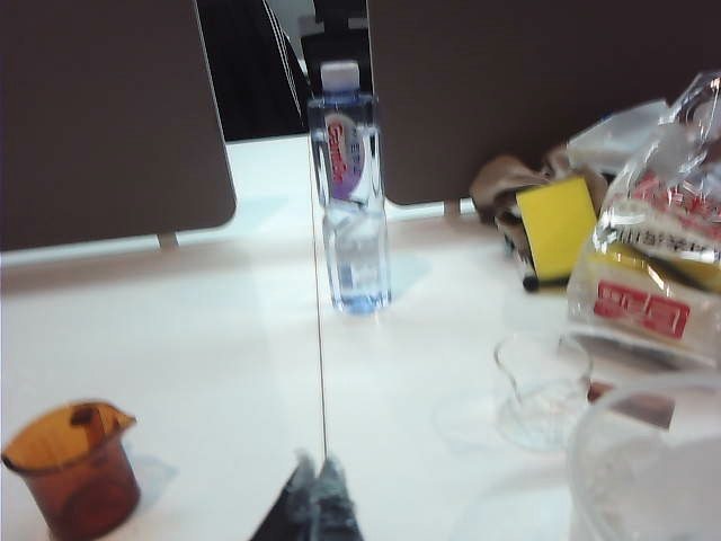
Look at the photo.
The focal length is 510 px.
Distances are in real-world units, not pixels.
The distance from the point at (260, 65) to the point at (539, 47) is 2.221 metres.
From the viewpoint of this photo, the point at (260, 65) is 2.583 metres away.
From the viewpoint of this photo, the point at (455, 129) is 0.670 metres away.
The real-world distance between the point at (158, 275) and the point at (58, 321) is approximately 0.120 metres.
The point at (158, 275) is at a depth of 0.624 metres.
